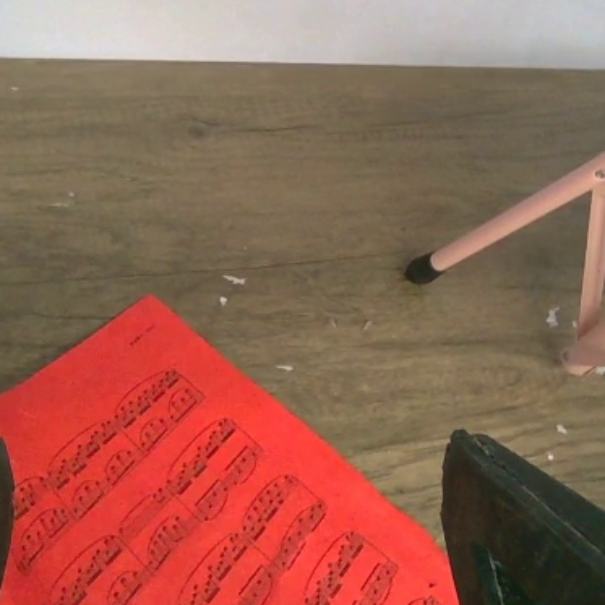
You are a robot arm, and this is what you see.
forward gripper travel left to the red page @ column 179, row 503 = 17.8 cm
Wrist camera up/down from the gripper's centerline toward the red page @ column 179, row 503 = down
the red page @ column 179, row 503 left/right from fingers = 2.5 cm to the left
